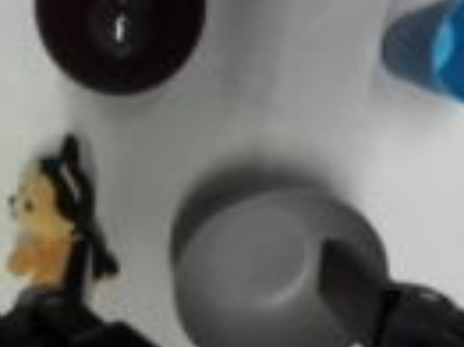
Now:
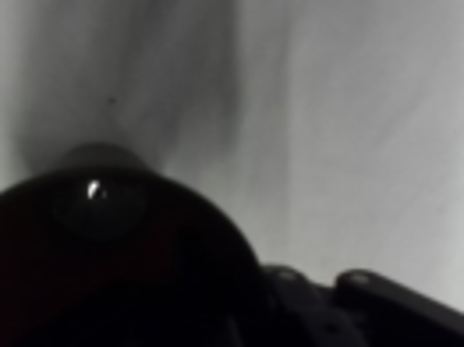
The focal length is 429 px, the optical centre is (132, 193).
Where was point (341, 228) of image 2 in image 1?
[273, 78]
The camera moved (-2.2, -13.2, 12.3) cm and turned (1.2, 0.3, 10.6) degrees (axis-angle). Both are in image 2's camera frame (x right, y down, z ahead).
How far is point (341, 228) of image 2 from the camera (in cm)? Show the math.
Same point in image 1: (273, 78)
Lens distortion: small
With the camera's turn undone = (273, 78) rotated by (-1.2, -0.3, -10.6) degrees = (247, 64)
Shift in y = 64 − 228 = -164 px
Pixels from centre = 64 − 193 = -129 px
Depth = (focal length × move down − pixels from centre × move ahead) / shift = (429 × (-13.2) − (-129) × 12.3) / (-164) = (-5662.8 − (-1586.7)) / (-164) = -4076.1 / (-164) = 24.9 cm
